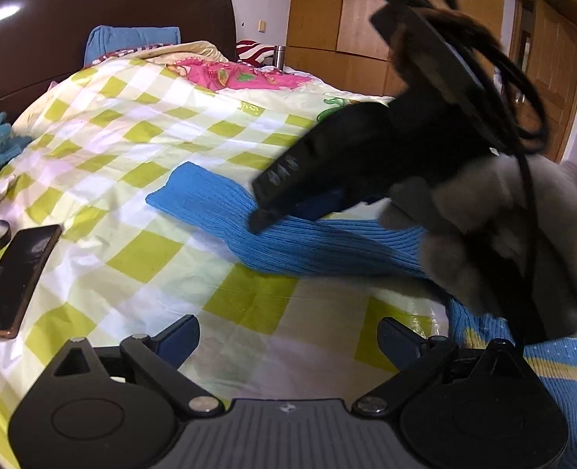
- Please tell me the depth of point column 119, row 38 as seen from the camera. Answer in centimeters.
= 60.5
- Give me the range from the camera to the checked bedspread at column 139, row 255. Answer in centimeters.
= 23.3
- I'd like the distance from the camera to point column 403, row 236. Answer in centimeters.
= 24.9
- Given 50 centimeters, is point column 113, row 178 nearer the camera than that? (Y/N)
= Y
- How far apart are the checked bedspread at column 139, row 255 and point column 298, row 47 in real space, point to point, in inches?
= 94.2
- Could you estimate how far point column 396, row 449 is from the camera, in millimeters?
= 42
